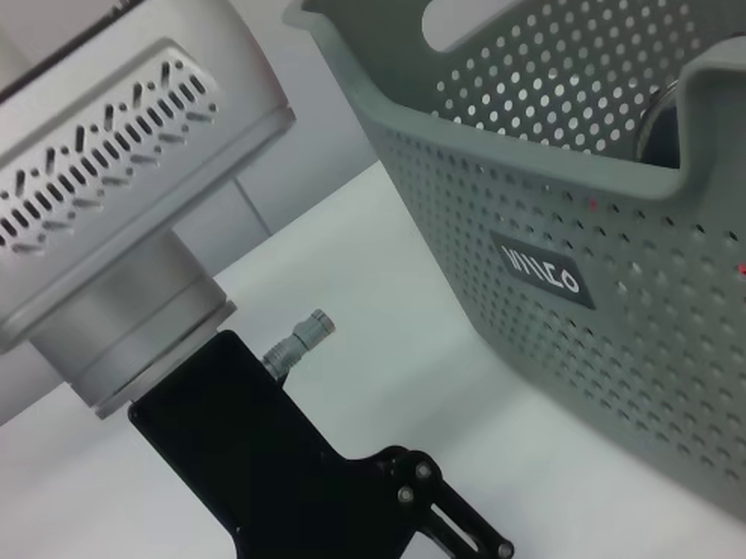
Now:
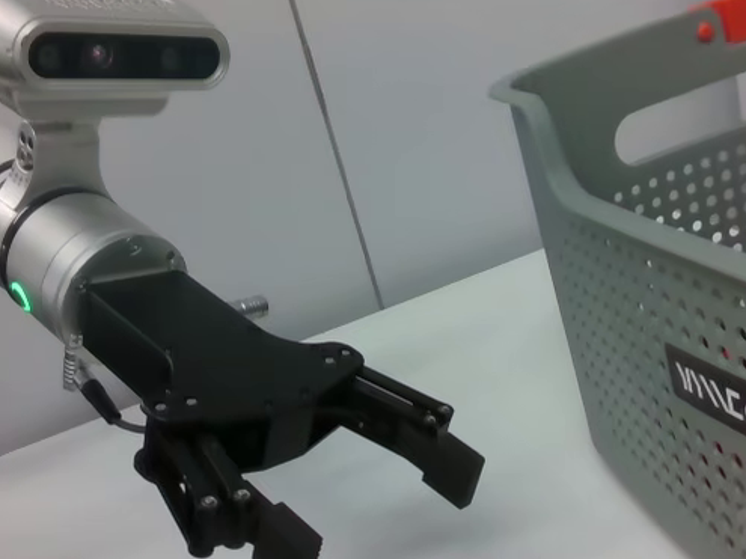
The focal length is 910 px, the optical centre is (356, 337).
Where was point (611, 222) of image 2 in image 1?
[415, 129]
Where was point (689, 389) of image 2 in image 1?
[518, 267]
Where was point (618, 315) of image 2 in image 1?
[449, 210]
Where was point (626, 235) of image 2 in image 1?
[424, 140]
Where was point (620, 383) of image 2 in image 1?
[470, 271]
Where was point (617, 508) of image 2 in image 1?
[503, 381]
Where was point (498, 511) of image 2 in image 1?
[400, 411]
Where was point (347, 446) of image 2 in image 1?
hidden
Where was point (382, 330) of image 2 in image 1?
[271, 259]
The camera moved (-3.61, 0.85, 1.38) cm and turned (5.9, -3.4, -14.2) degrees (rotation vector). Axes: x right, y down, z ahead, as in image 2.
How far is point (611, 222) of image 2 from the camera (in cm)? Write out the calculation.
In image 1: (415, 129)
Lens distortion: small
Without the rotation = (415, 129) rotated by (-5.9, 3.4, 14.2) degrees = (505, 251)
Parallax in x = 505 - 611 = -106 px
Pixels from centre = 505 - 356 = 149 px
Depth = (focal length * move right - pixels from centre * move ahead) / parallax = (910 * (-3.61) - 149 * 1.38) / (-106) = (-3285.1 - 205.62) / (-106) = -3490.72 / (-106) = 32.9 cm
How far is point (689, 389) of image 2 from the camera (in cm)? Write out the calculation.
In image 1: (518, 267)
Lens distortion: small
Without the rotation = (518, 267) rotated by (-5.9, 3.4, 14.2) degrees = (575, 409)
Parallax in x = 575 - 689 = -114 px
Pixels from centre = 575 - 356 = 219 px
Depth = (focal length * move right - pixels from centre * move ahead) / parallax = (910 * (-3.61) - 219 * 1.38) / (-114) = (-3285.1 - 302.22) / (-114) = -3587.32 / (-114) = 31.5 cm
